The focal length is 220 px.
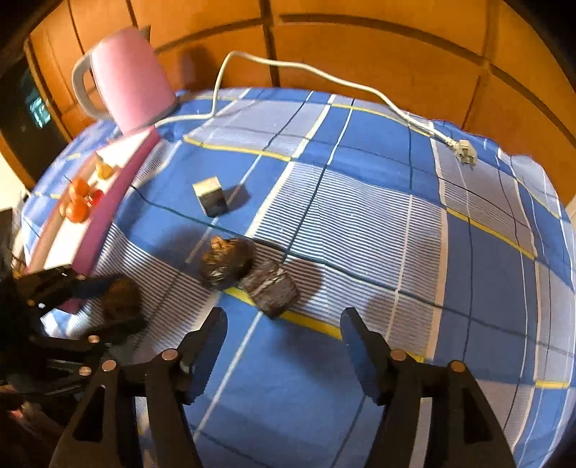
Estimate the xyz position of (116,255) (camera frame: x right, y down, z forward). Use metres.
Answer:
(-0.171, 0.004, 0.180)

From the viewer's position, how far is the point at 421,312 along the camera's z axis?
5.63 inches

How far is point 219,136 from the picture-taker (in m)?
0.271

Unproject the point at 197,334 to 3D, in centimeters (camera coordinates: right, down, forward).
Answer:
(-3.8, 3.6, 8.8)

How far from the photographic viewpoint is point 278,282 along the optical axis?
0.133 metres

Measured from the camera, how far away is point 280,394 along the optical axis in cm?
12.5

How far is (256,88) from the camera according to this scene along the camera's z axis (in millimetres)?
351

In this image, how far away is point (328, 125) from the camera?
264 millimetres

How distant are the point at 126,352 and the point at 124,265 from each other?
88 mm

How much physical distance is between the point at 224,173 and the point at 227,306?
0.150 metres

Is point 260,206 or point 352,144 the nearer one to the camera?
point 260,206

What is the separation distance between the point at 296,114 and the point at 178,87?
396 mm

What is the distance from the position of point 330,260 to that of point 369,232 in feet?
0.149

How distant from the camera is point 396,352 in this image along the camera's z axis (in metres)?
0.076

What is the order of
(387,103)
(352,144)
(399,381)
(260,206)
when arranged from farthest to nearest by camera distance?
1. (387,103)
2. (352,144)
3. (260,206)
4. (399,381)

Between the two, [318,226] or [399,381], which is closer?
[399,381]

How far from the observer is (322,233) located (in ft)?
0.607

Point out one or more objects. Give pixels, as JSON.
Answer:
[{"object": "pink kettle", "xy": [131, 79]}]
